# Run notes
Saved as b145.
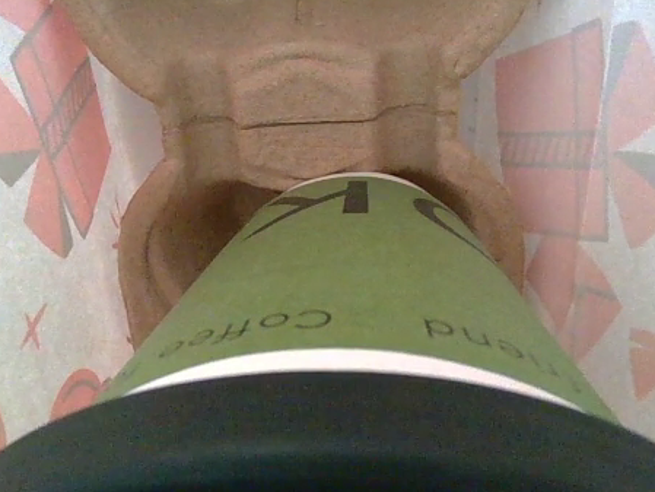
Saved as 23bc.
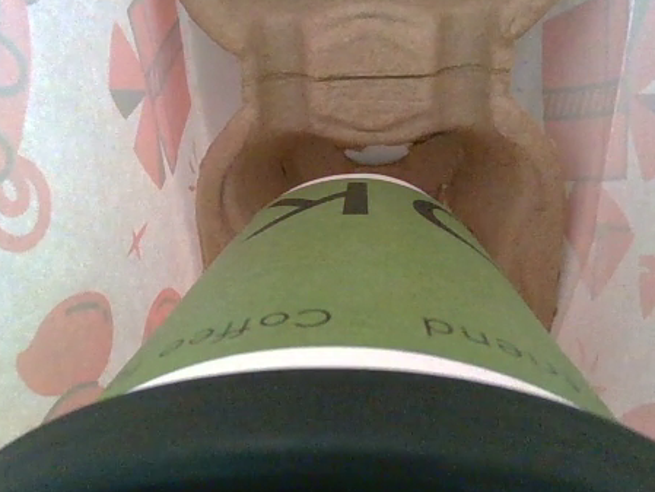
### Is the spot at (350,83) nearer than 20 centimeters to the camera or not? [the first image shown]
yes

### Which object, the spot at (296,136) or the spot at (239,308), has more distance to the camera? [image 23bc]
the spot at (296,136)

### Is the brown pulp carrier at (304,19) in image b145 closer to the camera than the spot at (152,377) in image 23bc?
no

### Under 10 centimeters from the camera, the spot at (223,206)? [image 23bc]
no

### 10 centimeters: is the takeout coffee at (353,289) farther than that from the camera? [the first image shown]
no

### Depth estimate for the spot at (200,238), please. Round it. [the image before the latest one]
15 centimeters

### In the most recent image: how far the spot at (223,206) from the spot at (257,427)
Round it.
13 centimeters

